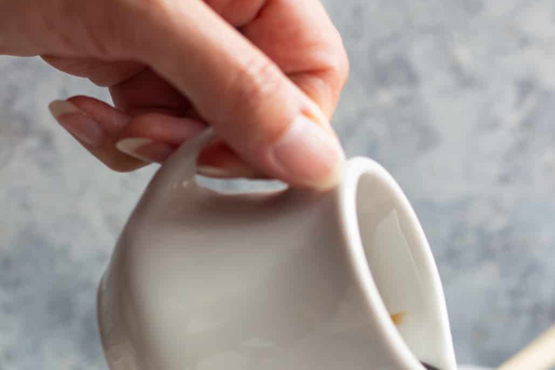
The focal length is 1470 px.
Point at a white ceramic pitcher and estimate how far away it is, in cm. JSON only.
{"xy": [270, 314], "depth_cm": 31.4}
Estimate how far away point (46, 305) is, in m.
0.581
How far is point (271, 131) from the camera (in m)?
0.318
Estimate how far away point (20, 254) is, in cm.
57.2
